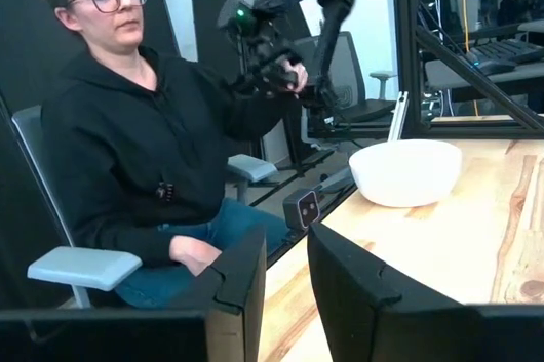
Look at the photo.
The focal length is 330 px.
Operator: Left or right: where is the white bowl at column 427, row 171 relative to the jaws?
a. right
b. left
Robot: a.
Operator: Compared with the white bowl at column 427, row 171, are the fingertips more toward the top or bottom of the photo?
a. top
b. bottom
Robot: b.
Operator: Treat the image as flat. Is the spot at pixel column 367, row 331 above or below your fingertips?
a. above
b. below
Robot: b.
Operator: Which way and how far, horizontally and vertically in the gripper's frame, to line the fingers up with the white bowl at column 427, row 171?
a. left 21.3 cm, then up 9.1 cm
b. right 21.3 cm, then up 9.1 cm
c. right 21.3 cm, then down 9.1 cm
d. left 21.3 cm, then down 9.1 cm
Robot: c.
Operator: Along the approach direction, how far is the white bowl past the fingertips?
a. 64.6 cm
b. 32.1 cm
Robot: b.
